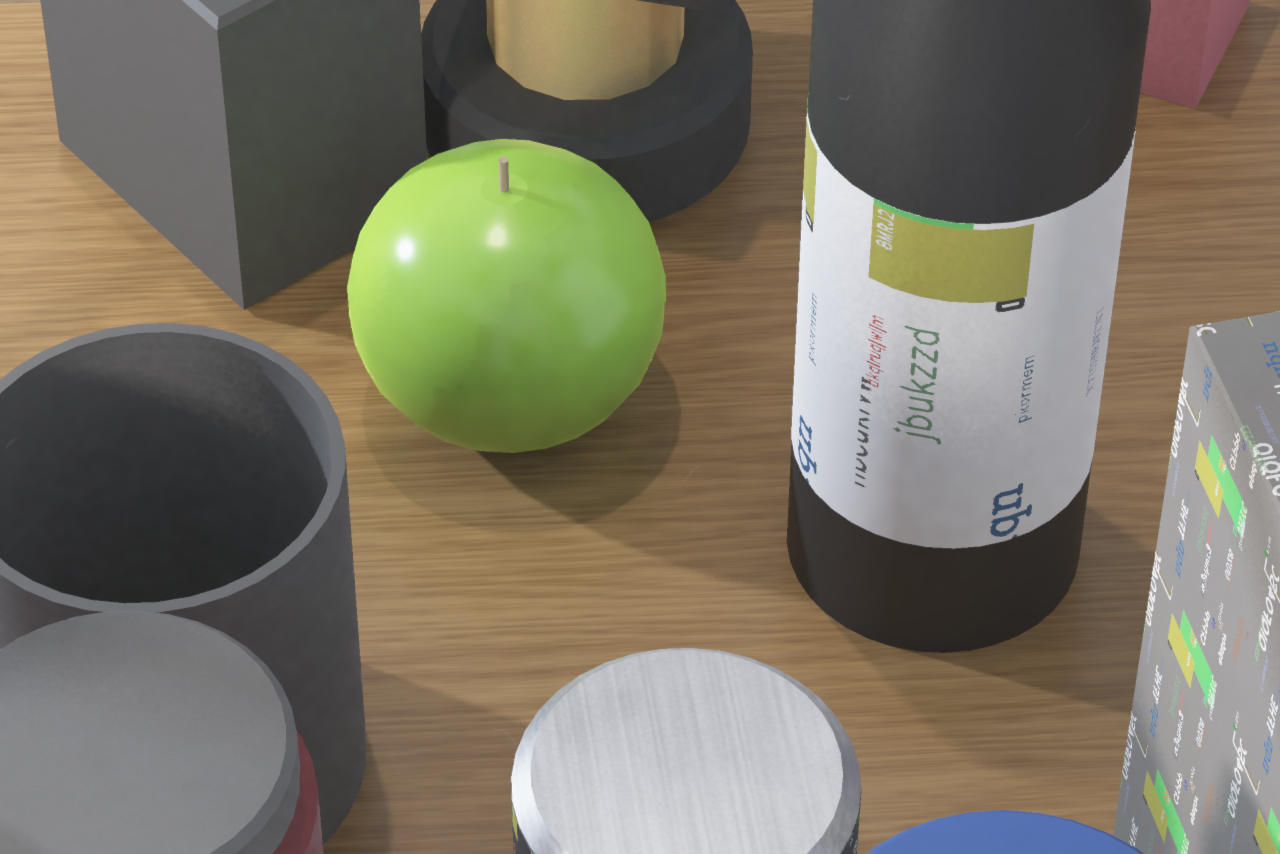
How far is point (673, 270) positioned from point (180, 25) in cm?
15.9

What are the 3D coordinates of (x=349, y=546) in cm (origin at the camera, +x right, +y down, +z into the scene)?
(-6.7, 2.8, 91.3)

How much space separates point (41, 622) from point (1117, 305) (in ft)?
1.130

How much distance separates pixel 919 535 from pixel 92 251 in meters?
0.266

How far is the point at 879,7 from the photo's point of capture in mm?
865

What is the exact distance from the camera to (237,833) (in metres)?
0.769

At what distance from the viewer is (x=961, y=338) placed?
916 millimetres

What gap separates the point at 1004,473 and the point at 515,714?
0.450 feet

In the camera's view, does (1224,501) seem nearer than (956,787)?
Yes

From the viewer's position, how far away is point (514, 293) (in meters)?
0.991

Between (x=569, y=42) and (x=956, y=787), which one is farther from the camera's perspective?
(x=569, y=42)

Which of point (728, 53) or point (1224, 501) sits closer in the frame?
point (1224, 501)

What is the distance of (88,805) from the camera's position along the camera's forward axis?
0.773 meters

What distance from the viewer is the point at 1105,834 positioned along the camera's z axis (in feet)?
2.580

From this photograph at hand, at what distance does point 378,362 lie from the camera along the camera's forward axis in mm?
1013

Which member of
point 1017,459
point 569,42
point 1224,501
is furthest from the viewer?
point 569,42

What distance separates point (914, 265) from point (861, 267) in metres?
0.016

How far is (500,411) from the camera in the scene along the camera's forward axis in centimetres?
100.3

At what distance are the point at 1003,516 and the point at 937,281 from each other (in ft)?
0.276

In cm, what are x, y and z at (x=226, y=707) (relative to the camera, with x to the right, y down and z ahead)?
(-8.3, 5.6, 79.0)

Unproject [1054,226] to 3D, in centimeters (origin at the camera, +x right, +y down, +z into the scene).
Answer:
(9.4, -4.5, 89.6)

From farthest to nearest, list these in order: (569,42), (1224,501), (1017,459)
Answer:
(569,42)
(1017,459)
(1224,501)

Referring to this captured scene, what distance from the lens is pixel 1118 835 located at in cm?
90.9
